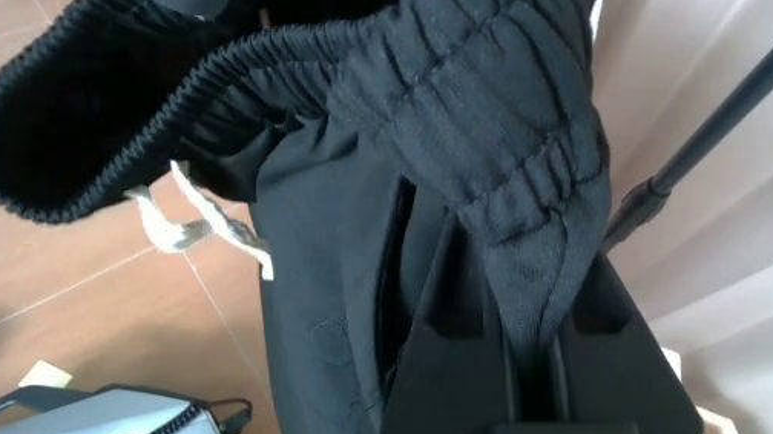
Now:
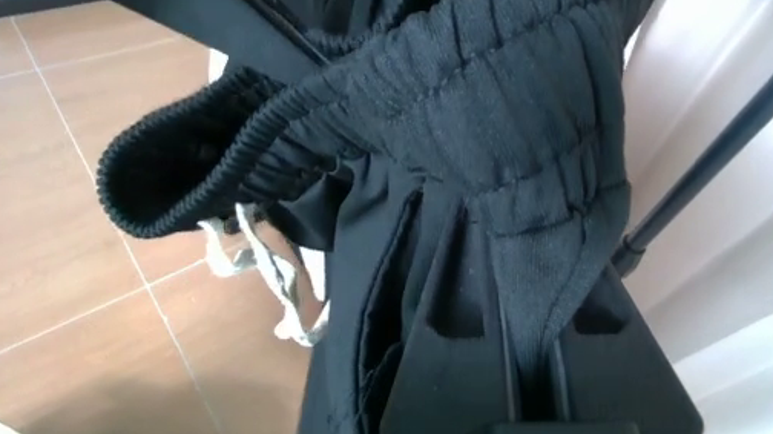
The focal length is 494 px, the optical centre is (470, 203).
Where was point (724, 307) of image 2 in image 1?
[756, 243]
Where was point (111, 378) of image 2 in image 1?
[148, 324]
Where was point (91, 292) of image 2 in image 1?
[121, 243]
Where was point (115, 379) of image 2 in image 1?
[152, 325]
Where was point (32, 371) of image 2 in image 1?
[75, 319]
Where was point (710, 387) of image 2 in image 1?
[738, 323]
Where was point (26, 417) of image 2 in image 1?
[75, 360]
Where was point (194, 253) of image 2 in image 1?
hidden
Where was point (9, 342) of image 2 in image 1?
[51, 292]
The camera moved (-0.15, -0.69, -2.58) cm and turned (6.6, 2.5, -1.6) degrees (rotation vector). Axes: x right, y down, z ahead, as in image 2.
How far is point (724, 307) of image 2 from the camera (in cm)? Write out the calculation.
In image 1: (756, 243)
Lens distortion: small
Without the rotation = (756, 243) rotated by (-6.6, -2.5, 1.6) degrees = (730, 307)
Shift in x = 730 − 724 = 6 px, too small to triangulate
Depth by eye ≈ 91.0 cm
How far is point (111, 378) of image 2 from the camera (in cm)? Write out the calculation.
In image 1: (148, 324)
Lens distortion: too large to triangulate
Depth by eye ≈ 104.0 cm
